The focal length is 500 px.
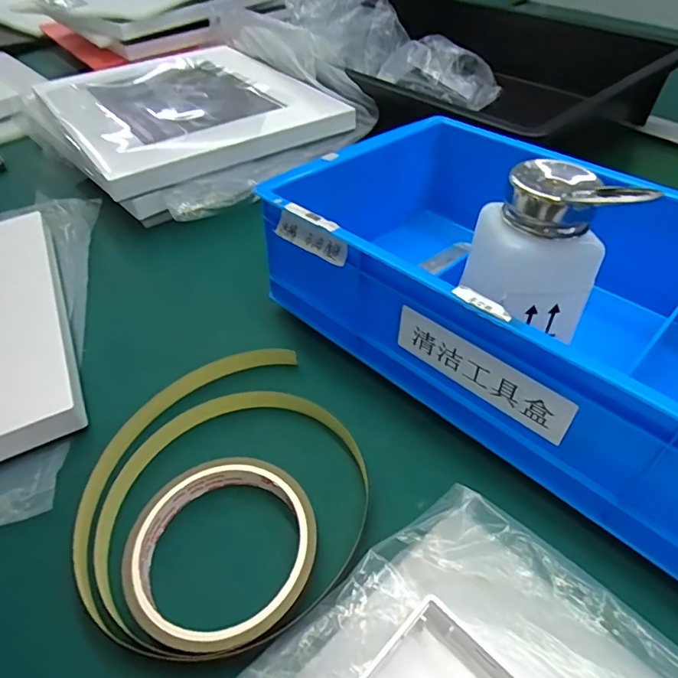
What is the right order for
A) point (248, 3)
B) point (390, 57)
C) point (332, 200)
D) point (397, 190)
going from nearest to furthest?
point (332, 200), point (397, 190), point (390, 57), point (248, 3)

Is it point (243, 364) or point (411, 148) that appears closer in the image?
point (243, 364)

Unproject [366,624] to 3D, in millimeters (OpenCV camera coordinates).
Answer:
(11, 120, 212)

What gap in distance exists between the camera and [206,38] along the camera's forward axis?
724 millimetres

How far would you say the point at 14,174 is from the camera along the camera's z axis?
53.7 cm

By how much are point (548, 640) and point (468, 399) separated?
0.112 m

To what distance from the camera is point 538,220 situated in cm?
22.9

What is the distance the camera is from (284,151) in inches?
19.34

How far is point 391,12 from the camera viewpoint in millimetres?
582

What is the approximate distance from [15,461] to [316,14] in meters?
0.597

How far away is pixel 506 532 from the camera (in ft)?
0.709

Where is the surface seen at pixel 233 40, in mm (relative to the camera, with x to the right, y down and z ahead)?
(-138, -393, 664)

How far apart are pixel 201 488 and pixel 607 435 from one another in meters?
0.202

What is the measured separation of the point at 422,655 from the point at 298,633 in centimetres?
5.1

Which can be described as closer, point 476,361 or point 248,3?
point 476,361

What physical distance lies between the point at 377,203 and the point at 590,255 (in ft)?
0.708

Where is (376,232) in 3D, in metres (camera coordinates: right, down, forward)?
(0.032, -0.092, 0.433)

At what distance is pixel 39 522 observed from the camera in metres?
0.261

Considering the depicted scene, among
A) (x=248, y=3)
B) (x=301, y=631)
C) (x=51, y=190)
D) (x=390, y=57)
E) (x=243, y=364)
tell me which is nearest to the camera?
(x=301, y=631)

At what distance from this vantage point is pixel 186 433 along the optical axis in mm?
302

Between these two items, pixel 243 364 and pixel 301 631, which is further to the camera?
pixel 243 364

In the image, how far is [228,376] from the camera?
331 mm

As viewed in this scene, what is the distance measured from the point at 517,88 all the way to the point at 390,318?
0.501 m
